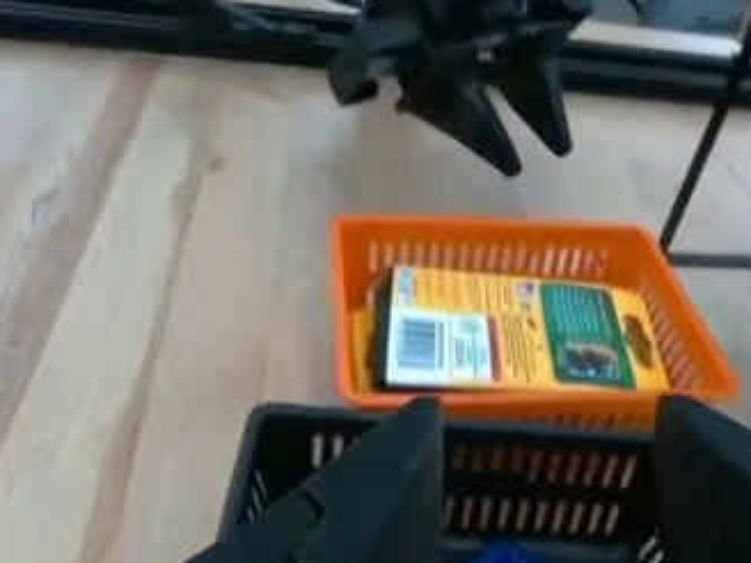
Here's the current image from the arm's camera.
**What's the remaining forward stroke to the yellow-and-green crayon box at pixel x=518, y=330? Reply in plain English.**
In the pointing direction, the distance still to close between the jaws and the yellow-and-green crayon box at pixel x=518, y=330 is 18.9 centimetres.

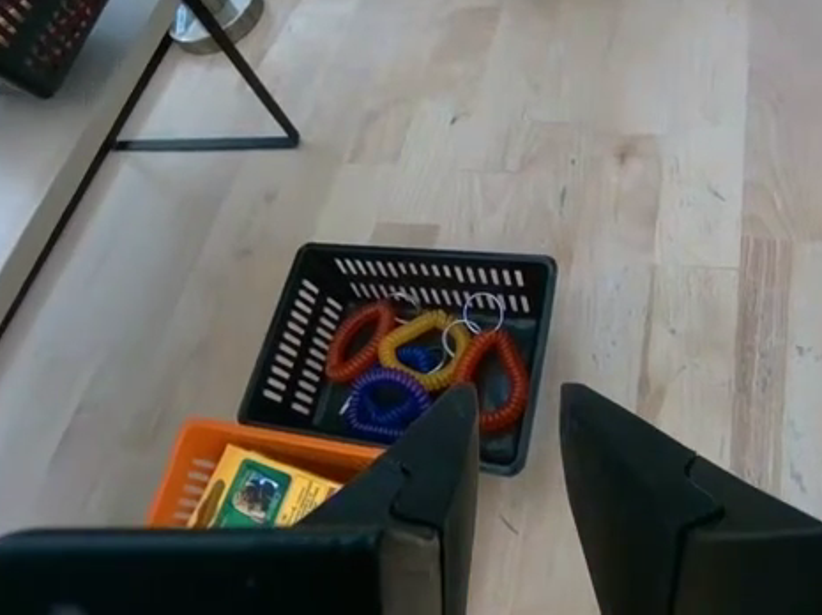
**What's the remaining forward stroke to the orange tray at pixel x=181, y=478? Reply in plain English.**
In the pointing direction, the distance still to close between the jaws and the orange tray at pixel x=181, y=478 is 15.2 centimetres.

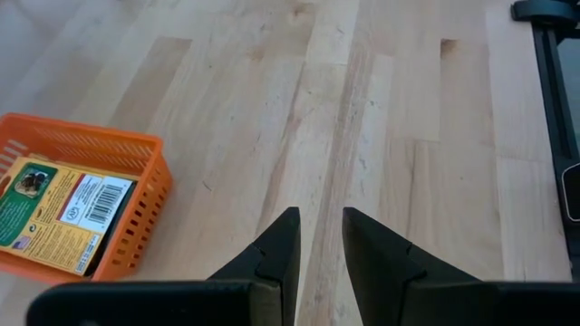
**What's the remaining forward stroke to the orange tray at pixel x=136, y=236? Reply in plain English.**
In the pointing direction, the distance still to close between the jaws and the orange tray at pixel x=136, y=236 is 9.4 centimetres.

